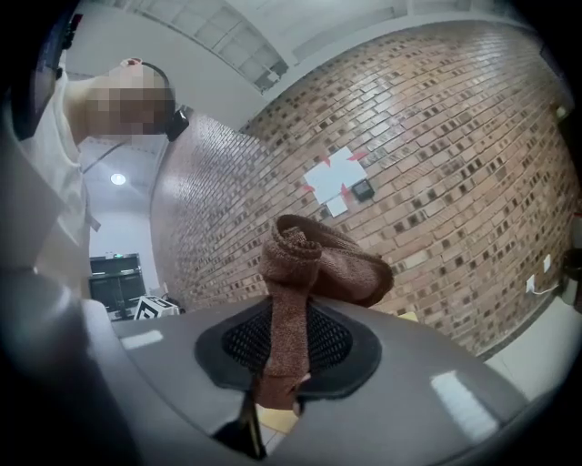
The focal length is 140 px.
Which one is closer up, the spot at pixel <259, 253> or the spot at pixel <368, 213>? The spot at pixel <368, 213>
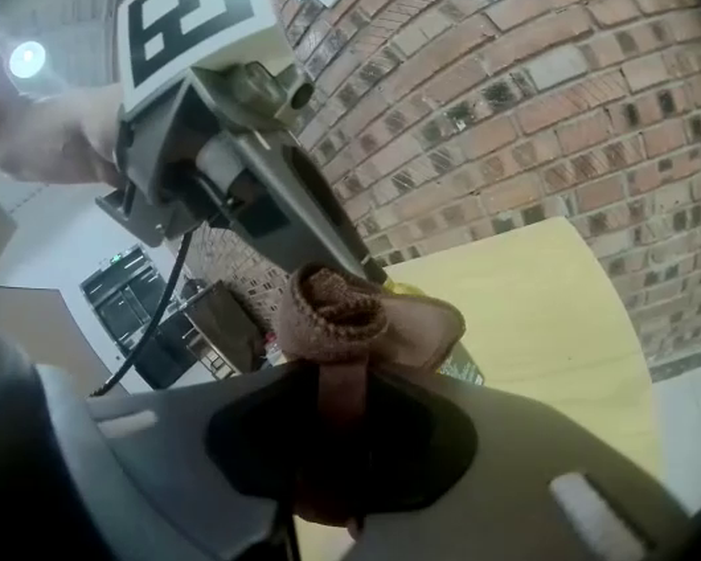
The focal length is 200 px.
Which one is closer up, the spot at pixel <528, 270> or the spot at pixel <208, 299>? The spot at pixel <528, 270>
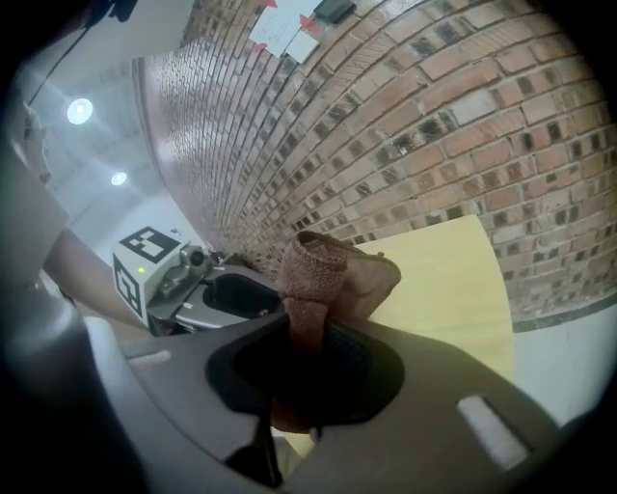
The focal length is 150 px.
Which one is closer up, the brown cloth at <333, 275> or the spot at pixel <185, 230>? The brown cloth at <333, 275>
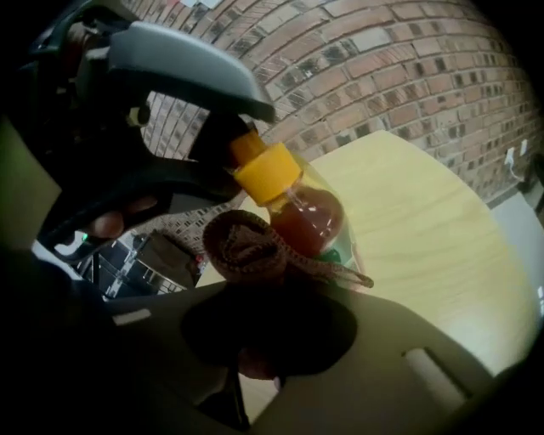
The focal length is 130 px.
Which one is closer up, the spot at pixel <385, 268> or the spot at pixel <168, 261>? The spot at pixel <385, 268>
